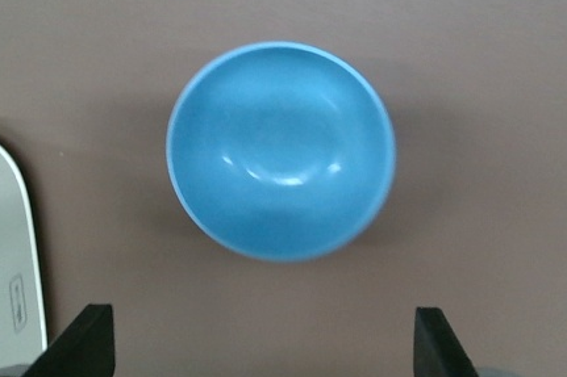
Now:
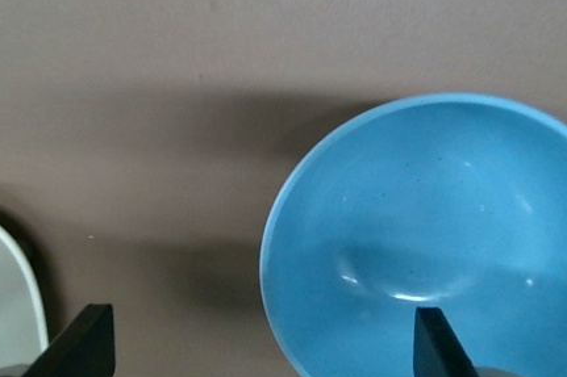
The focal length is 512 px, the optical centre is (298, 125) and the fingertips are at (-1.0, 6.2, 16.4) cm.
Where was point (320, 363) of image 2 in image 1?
[212, 219]
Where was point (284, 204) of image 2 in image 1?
[182, 111]
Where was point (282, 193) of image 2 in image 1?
[180, 104]
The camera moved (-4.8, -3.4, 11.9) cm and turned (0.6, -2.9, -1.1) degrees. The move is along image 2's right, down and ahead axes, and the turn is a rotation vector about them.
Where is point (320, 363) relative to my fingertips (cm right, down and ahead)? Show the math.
In image 1: (212, 219)
Lens distortion: small
With the camera's turn undone = (212, 219) rotated by (-0.6, 2.9, 1.1) degrees = (236, 222)
Shift in y = 222 - 363 = -141 px
Pixels from centre = 222 - 125 = 97 px
Depth = (focal length × move down - pixels from centre × move ahead) / shift = (512 × (-3.4) - 97 × 11.9) / (-141) = (-1740.8 - 1154.3) / (-141) = -2895.1 / (-141) = 20.5 cm
Right of the camera = (x - centre x) × depth / focal length = (320 - 298) × 20.5 / 512 = 0.9 cm
Down from the camera = (y - centre y) × depth / focal length = (363 - 125) × 20.5 / 512 = 9.5 cm
From the fingertips = (right, down, depth) - fingertips = (0.9, 9.5, 20.5) - (-1.0, 6.2, 16.4) = (1.9, 3.3, 4.1) cm
Would the fingertips close on that exact spot? no
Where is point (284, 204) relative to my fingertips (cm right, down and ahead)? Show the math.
In image 1: (182, 111)
Lens distortion: small
With the camera's turn undone = (182, 111) rotated by (-0.6, 2.9, 1.1) degrees = (209, 115)
Shift in y = 115 - 204 = -89 px
Pixels from centre = 115 - 125 = -10 px
Depth = (focal length × move down - pixels from centre × move ahead) / shift = (512 × (-3.4) - (-10) × 11.9) / (-89) = (-1740.8 - (-119)) / (-89) = -1621.8 / (-89) = 18.2 cm
Right of the camera = (x - centre x) × depth / focal length = (284 - 298) × 18.2 / 512 = -0.5 cm
Down from the camera = (y - centre y) × depth / focal length = (204 - 125) × 18.2 / 512 = 2.8 cm
From the fingertips = (right, down, depth) - fingertips = (-0.5, 2.8, 18.2) - (-1.0, 6.2, 16.4) = (0.5, -3.4, 1.8) cm
Would the fingertips close on that exact spot? no
